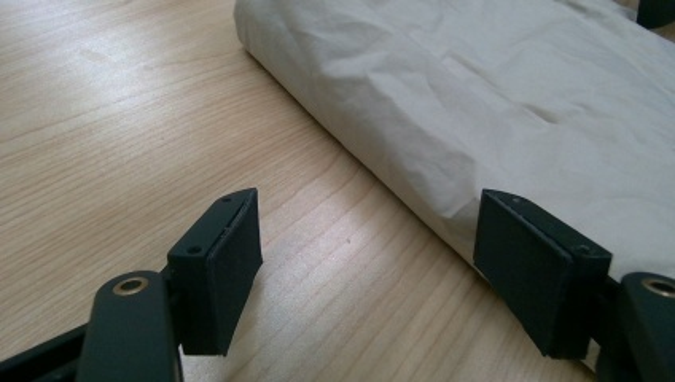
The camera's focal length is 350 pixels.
What is the distance between the camera and the surface at (390, 261)?
11.6 centimetres
Say how far the surface at (374, 53) is from the surface at (37, 134).
13.0 centimetres
What's the depth of the surface at (159, 169) in this frame?
12.6 centimetres
For this image, determine the depth of the surface at (277, 70).
15.2 centimetres
